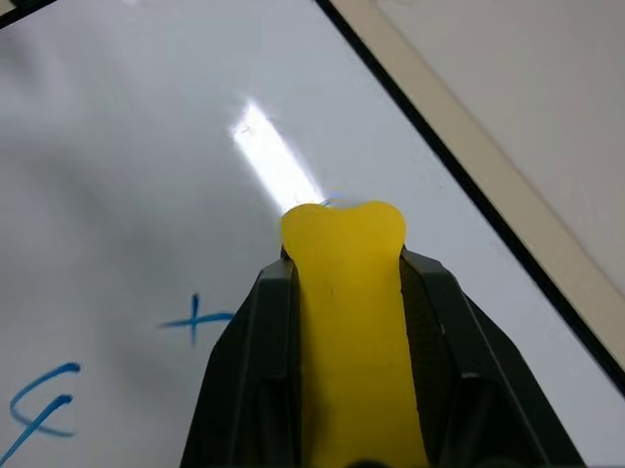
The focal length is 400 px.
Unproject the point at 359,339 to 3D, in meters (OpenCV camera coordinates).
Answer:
(0.010, 0.023, 0.086)

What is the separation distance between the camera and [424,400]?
0.246 feet

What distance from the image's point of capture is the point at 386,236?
3.84 inches

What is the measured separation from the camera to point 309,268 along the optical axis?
0.307 ft

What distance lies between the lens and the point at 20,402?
0.119 metres

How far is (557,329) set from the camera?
114mm

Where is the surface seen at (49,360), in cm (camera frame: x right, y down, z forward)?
(-8.3, 4.0, 12.2)

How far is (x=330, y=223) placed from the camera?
9.9cm

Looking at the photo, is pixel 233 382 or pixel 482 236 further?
pixel 482 236

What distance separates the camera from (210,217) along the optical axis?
132mm

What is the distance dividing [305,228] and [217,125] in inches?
2.49

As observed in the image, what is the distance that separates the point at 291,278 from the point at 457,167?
77 mm

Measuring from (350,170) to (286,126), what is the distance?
0.092ft

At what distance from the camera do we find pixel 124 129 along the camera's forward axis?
13.9 cm

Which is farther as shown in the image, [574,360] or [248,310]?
[574,360]

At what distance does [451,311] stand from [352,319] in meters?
0.024

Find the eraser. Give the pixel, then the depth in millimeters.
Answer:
(347,322), 88 millimeters

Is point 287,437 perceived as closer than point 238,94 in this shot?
Yes
